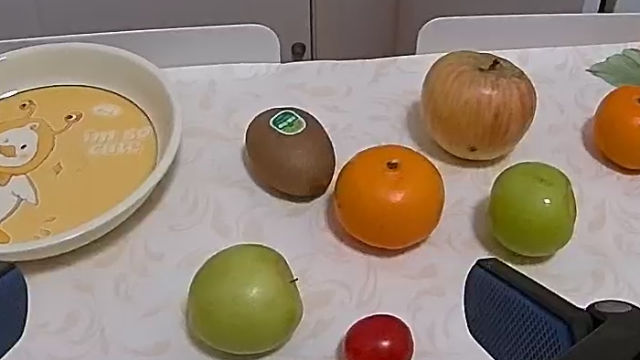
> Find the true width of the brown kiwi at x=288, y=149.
roughly 5.3 centimetres
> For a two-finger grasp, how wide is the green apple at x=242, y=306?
roughly 5.4 centimetres
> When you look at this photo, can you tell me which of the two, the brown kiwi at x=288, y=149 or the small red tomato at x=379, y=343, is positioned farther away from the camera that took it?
the brown kiwi
